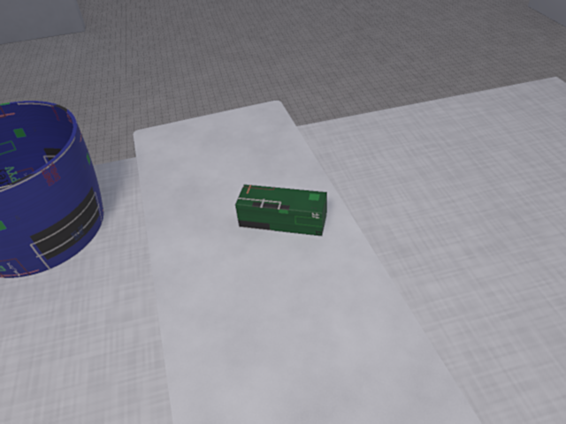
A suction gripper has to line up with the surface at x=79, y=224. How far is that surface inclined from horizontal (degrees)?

83

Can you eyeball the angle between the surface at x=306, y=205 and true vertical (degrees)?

90

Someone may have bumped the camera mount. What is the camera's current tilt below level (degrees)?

43

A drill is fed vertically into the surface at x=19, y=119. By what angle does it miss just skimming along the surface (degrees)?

1

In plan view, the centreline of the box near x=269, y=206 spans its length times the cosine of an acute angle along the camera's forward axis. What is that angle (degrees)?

74

